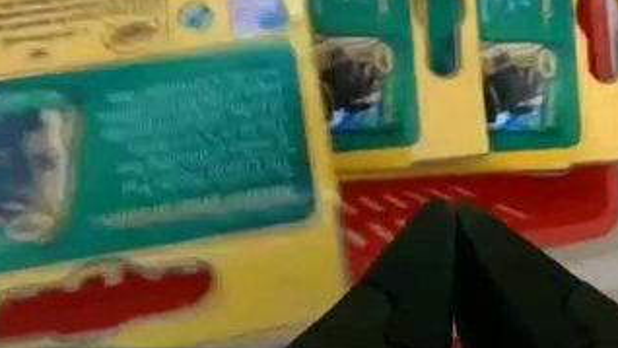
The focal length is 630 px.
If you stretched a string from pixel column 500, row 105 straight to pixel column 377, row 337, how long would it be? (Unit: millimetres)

96 mm

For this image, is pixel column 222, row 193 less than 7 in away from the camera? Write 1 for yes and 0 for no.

1

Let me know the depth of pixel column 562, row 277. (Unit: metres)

Estimated at 0.074 m.

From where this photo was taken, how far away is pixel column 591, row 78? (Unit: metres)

It's roughly 0.142 m from the lens.

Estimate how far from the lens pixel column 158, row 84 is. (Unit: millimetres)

The depth is 121 mm.

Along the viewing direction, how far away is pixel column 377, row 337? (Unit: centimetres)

Approximately 6.2 cm.

